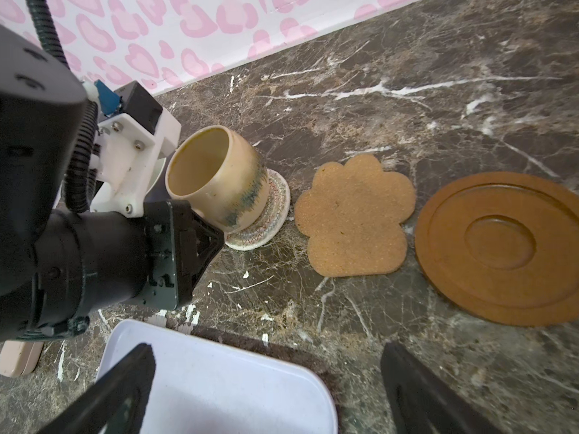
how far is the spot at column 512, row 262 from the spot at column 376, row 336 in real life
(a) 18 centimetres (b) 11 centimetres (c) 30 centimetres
b
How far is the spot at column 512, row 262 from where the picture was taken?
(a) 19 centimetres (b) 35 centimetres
a
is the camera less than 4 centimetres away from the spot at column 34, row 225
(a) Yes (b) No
b
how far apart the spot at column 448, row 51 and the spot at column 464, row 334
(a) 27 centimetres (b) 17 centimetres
a
